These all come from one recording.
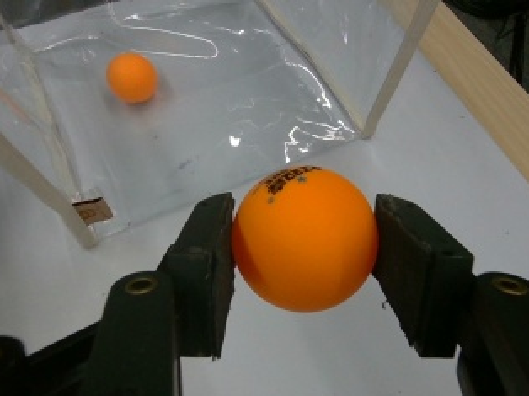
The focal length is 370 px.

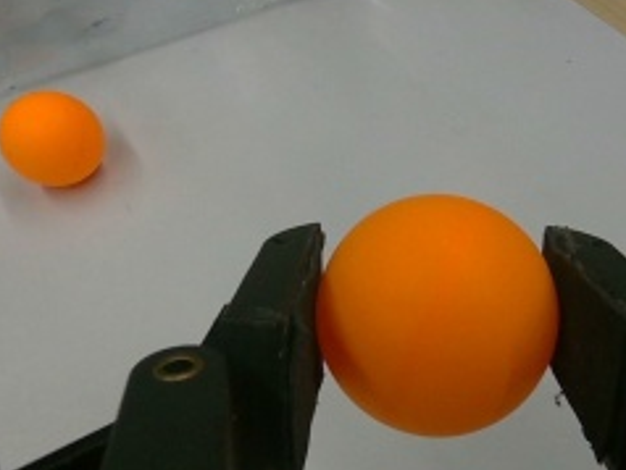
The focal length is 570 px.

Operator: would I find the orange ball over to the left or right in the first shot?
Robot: left
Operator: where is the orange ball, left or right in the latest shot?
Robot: right
